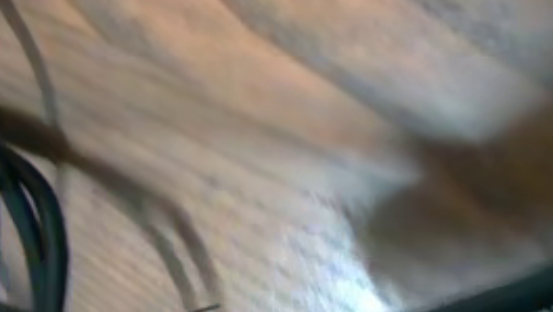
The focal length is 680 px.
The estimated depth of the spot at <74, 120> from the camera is 0.16 m.
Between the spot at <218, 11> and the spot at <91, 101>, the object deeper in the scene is the spot at <91, 101>.
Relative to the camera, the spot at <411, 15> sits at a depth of 0.10 m.
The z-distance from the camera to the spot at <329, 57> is 0.11 m.
